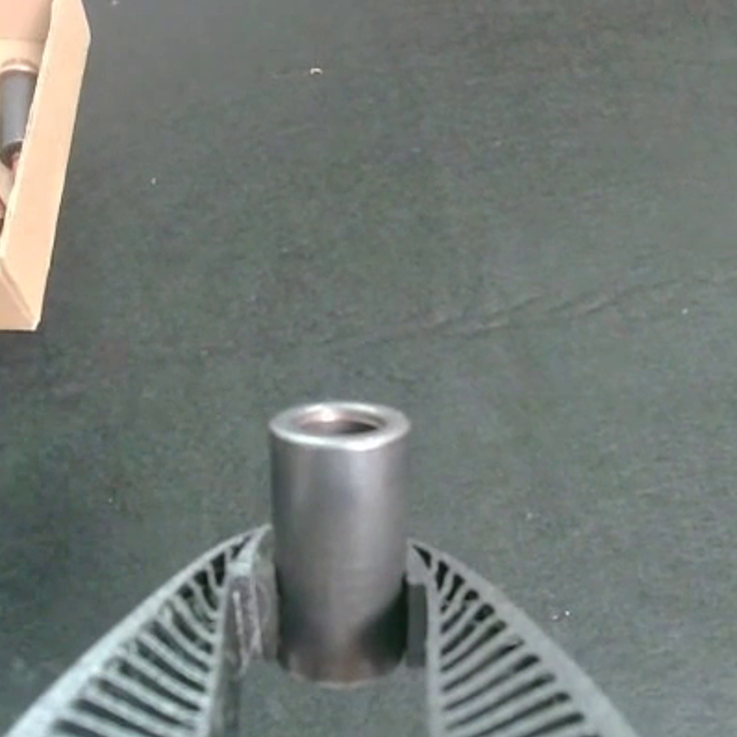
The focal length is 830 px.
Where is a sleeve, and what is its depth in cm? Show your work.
Position in the image: (341, 530)
Edges: (274, 542), (404, 542)
Size in pixels = 404 - 274 = 130 px
Physical size ≈ 1.9 cm
Depth = focal length × physical size / size in pixels = 830 × 1.9 / 130 = 12.1 cm
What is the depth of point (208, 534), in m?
0.274
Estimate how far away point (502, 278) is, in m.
0.326
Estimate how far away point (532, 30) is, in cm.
38.9
